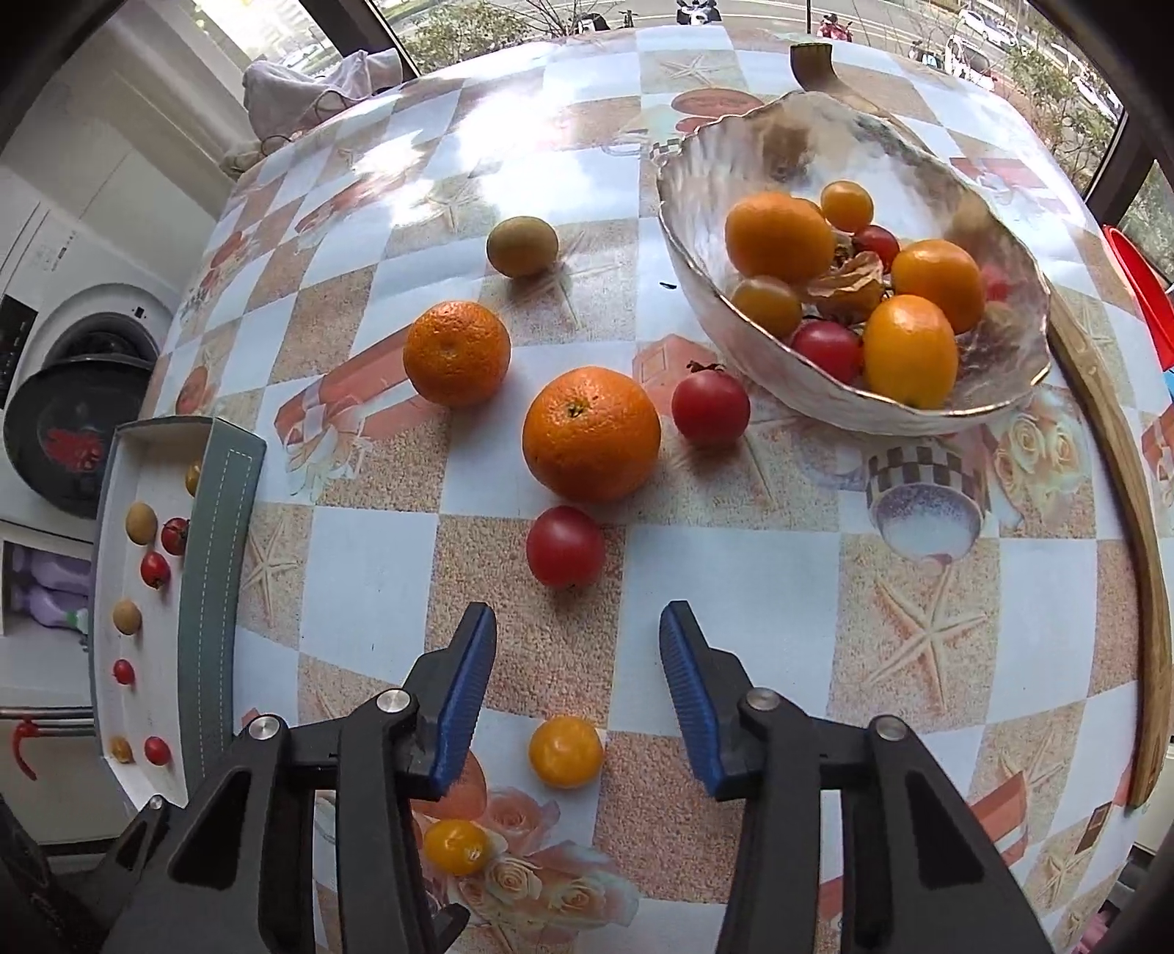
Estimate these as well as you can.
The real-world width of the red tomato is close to 2 cm.
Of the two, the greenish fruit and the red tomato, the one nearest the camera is the red tomato.
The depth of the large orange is 11 cm.
